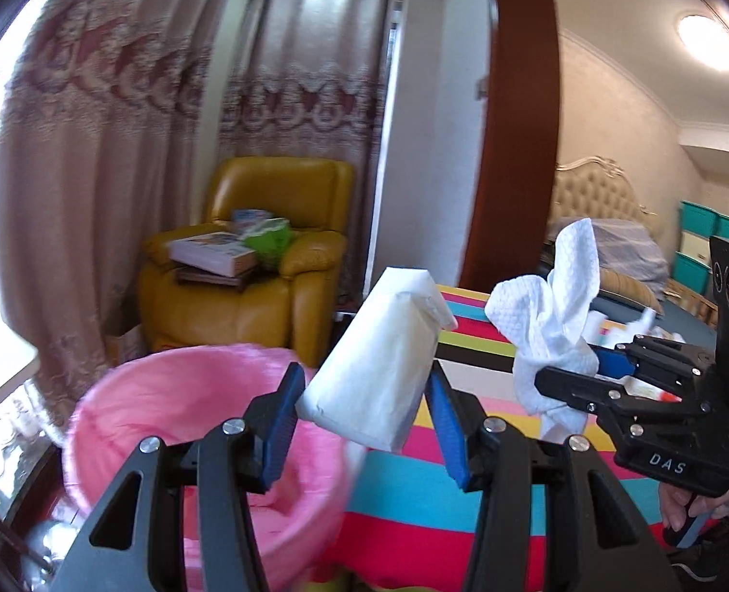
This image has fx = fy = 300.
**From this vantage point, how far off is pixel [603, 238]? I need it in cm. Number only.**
145.7

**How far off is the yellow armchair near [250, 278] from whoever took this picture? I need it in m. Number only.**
1.114

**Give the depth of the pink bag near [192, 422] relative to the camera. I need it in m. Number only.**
0.291

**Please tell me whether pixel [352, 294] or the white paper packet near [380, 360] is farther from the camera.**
pixel [352, 294]

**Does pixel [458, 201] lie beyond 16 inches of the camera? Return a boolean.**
true

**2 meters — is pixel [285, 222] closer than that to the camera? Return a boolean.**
true

